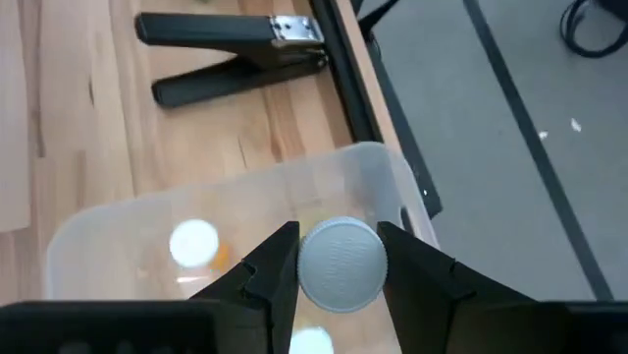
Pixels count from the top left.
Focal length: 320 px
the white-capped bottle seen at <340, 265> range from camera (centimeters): 8.6
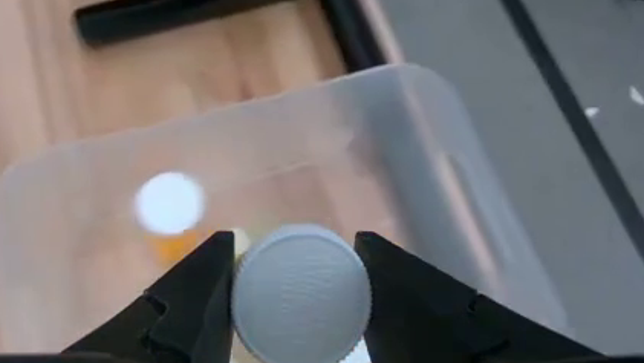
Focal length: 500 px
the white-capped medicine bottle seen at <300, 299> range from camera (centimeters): 8.7
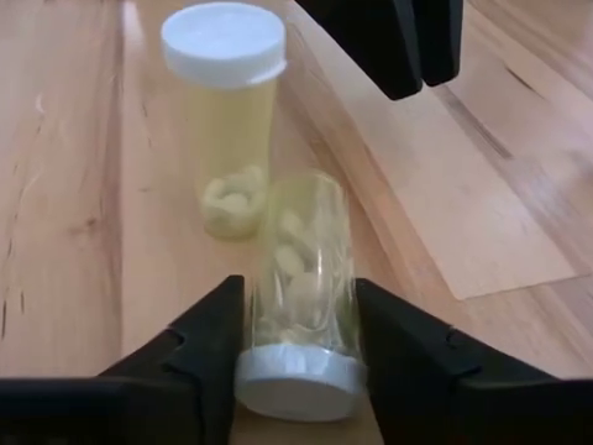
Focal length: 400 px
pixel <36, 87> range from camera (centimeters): 13.8
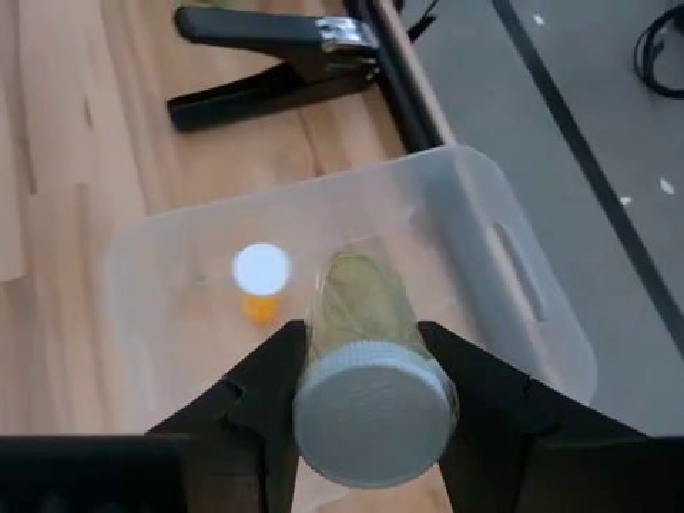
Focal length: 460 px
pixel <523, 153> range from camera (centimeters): 139.8
